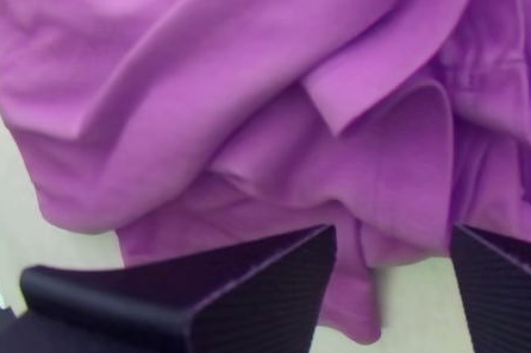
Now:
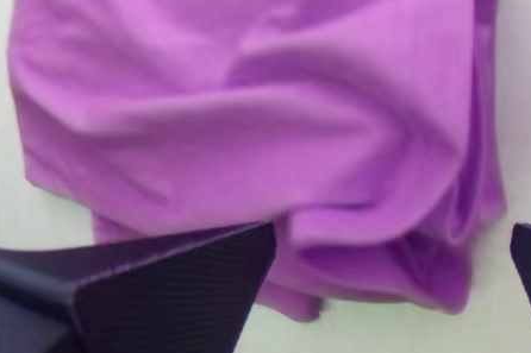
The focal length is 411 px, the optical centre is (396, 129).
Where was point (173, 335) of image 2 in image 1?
on the gripper
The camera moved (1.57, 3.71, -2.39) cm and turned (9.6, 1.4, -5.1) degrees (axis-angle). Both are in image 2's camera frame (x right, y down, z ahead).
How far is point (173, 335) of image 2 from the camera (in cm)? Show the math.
Same point in image 1: it moves with the camera, so can't triangulate
Estimated depth ≈ 5.9 cm
